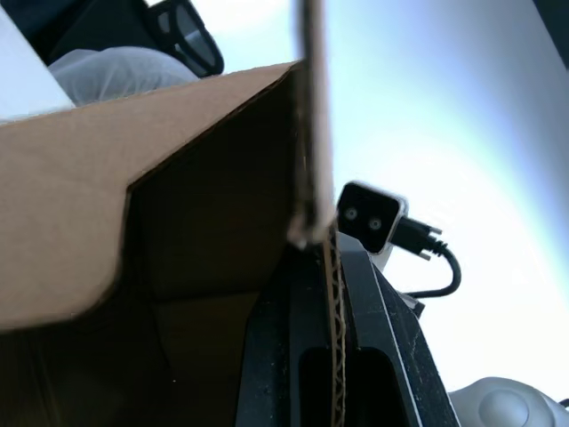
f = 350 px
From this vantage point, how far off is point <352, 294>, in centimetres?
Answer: Around 6.8cm.
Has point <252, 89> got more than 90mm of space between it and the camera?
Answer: No.
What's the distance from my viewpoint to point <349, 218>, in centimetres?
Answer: Around 24.4cm.
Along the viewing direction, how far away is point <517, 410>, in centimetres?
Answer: Around 26.3cm.
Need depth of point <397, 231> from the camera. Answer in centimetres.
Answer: Around 23.2cm.
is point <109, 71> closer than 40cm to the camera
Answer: No.
